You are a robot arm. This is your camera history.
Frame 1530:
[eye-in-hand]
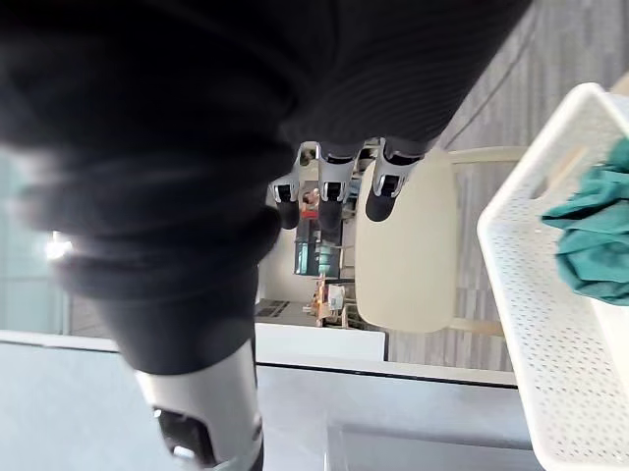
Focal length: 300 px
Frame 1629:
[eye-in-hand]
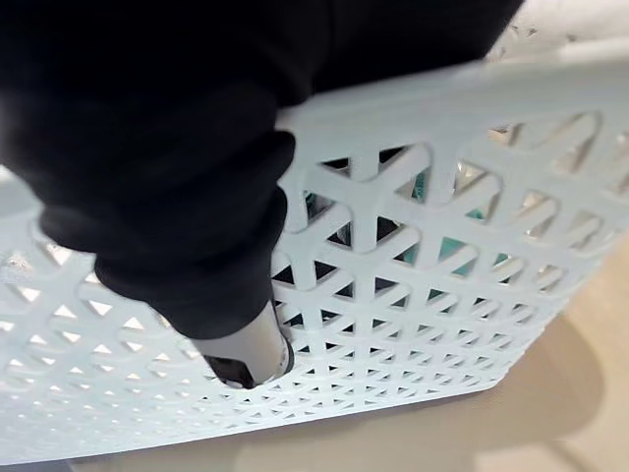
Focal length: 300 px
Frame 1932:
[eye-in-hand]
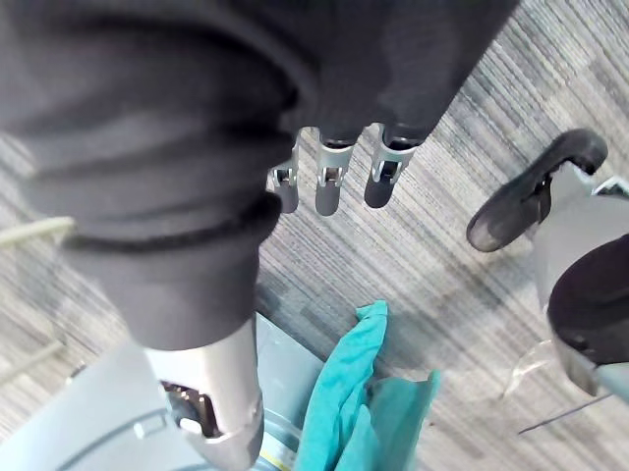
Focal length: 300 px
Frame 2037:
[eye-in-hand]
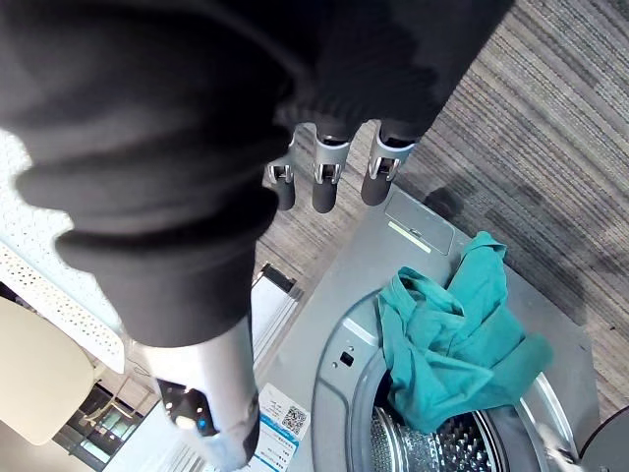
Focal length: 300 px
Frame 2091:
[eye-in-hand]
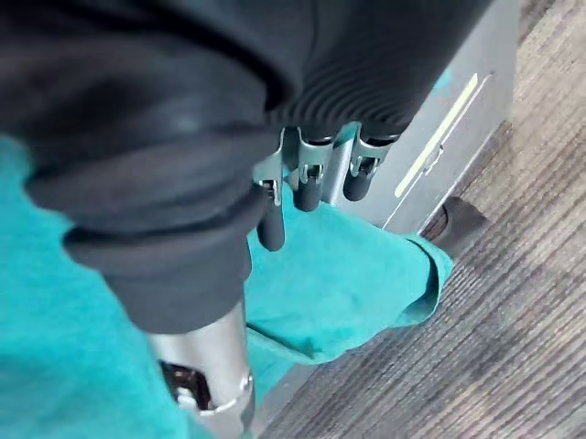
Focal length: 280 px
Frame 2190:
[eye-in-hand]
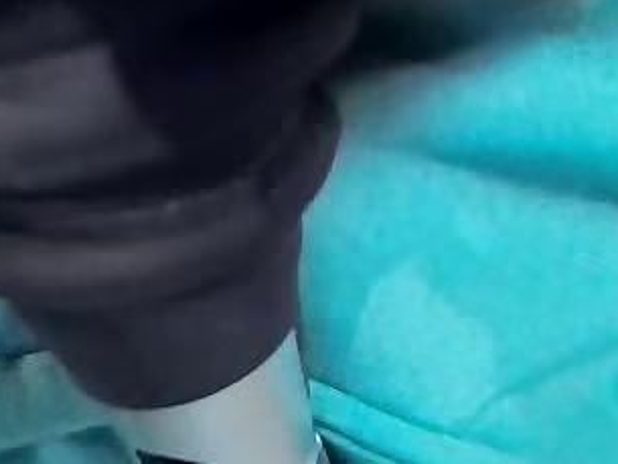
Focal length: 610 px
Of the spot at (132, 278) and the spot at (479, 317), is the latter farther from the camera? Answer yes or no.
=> yes
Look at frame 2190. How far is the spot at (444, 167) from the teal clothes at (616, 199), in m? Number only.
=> 0.028
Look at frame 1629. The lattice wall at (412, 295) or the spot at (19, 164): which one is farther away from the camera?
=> lattice wall at (412, 295)
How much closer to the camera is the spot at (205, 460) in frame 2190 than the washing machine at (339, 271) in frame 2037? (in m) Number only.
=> 0.379
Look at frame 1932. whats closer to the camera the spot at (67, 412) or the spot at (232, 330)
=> spot at (232, 330)
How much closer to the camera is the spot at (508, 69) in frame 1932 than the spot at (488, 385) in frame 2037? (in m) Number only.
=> 0.070
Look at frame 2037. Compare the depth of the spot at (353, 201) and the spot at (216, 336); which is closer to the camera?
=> spot at (216, 336)
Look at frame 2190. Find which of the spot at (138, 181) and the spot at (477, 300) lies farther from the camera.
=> spot at (477, 300)
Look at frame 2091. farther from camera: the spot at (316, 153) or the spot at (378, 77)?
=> spot at (316, 153)
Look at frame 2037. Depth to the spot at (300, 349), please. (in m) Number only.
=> 0.379
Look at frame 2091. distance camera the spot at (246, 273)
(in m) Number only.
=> 0.074
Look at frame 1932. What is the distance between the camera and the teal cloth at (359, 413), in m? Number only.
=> 0.435
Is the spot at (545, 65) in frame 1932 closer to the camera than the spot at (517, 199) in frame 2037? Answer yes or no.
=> yes
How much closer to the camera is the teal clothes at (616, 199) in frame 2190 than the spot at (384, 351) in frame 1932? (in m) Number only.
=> 0.484
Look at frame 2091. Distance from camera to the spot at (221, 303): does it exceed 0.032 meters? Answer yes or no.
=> yes
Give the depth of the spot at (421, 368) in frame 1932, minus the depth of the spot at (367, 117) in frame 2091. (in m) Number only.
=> 0.496
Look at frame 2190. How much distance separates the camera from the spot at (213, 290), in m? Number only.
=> 0.076
